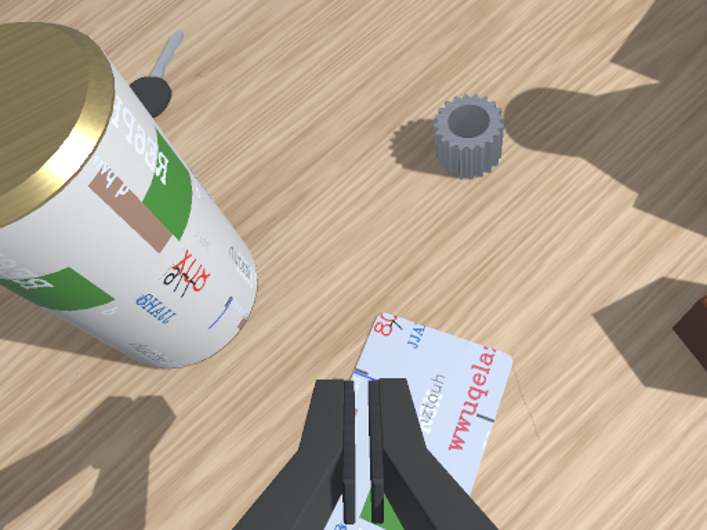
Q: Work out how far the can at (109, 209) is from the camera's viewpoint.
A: 153 millimeters
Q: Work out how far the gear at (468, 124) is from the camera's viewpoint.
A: 258 millimeters
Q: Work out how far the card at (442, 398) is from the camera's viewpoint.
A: 219 millimeters
